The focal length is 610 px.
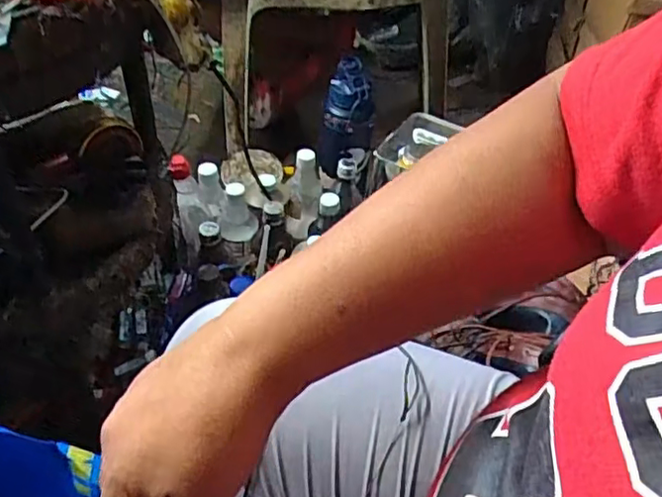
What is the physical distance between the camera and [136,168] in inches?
27.46

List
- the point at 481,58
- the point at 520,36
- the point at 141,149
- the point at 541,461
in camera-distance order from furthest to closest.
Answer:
the point at 481,58
the point at 520,36
the point at 141,149
the point at 541,461

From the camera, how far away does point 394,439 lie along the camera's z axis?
370mm

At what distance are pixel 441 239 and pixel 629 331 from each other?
0.098 m

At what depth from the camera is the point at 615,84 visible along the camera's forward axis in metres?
0.251

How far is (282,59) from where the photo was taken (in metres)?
1.163

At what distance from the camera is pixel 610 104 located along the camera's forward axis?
9.90 inches

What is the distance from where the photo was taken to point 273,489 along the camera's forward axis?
15.55 inches

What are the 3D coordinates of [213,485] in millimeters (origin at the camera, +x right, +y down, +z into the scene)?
(-51, 104, 267)

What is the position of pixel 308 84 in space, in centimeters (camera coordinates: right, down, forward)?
(-4.6, -32.8, 122.2)

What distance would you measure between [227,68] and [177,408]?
3.062ft

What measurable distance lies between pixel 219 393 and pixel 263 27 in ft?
3.105

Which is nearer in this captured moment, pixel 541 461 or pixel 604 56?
pixel 541 461

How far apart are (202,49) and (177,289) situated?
404 mm

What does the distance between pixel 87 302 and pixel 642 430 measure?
1.867 ft

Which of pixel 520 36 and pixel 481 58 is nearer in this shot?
pixel 520 36

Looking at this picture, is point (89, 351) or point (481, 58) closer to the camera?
point (89, 351)

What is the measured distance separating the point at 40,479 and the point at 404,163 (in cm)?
62.7

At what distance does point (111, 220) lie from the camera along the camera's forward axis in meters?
0.655

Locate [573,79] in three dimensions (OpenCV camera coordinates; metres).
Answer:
(0.111, -0.077, 0.280)

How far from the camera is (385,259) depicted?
10.69 inches

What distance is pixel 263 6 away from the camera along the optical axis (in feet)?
3.338

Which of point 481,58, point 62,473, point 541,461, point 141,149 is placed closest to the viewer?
point 541,461
